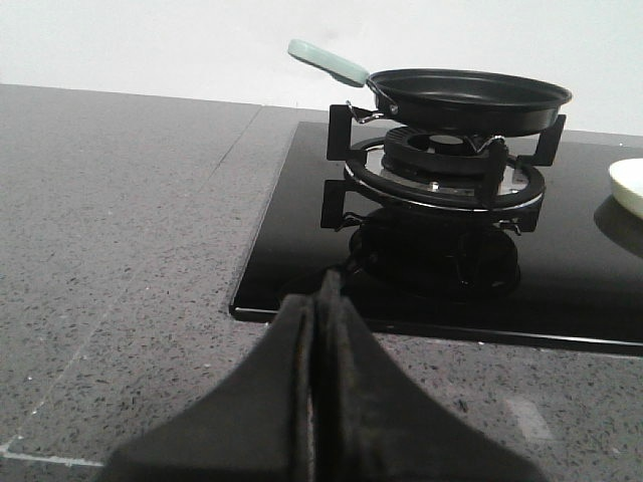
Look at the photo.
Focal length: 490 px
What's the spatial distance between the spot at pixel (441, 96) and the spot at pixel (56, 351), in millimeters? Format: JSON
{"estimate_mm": 405}
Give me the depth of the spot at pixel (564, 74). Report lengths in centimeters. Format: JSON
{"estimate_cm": 68.5}
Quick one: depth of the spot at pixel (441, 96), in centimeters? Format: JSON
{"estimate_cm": 49.5}
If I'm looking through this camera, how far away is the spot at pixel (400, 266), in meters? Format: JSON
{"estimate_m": 0.302}
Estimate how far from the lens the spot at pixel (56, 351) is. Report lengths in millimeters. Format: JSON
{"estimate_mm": 219}
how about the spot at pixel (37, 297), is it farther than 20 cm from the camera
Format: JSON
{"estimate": true}
